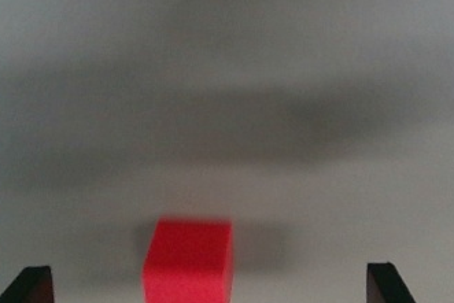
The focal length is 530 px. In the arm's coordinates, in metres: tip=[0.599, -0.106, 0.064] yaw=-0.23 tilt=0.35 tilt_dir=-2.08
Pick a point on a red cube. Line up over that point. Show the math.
Red cube: at (189, 272)
Going straight down, the gripper lands at: (231, 167)
Gap right in the image ≈ -0.012 m
Gap up in the image ≈ -0.027 m
Image right, in the arm's axes = (cos(yaw), sin(yaw)) = (cos(-0.23), sin(-0.23)) = (0.974, -0.228)
Image up, in the arm's axes = (-sin(yaw), cos(yaw)) = (0.228, 0.974)
Move = gap right × image right + gap up × image up = -0.012 × (0.974, -0.228) + (-0.027) × (0.228, 0.974) = (-0.018, -0.024) m
Goal = tip + move = (0.599, -0.106) + (-0.018, -0.024) = (0.581, -0.130) m
Distance to move = √((-0.018)² + (-0.024)²) = 0.030 m
Lined up before the move (within 0.02 m)? 0.030 ≥ 0.02, so no
